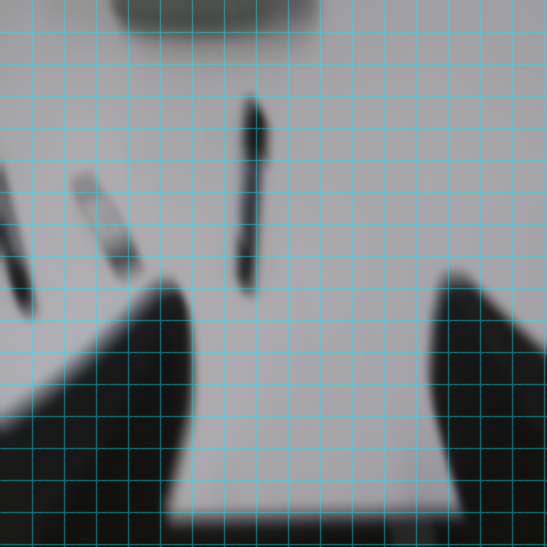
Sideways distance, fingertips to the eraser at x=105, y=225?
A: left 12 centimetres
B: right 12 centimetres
A

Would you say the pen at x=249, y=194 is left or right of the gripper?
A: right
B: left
B

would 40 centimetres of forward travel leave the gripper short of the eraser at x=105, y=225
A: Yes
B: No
B

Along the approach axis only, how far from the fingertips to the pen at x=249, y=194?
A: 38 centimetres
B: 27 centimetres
B

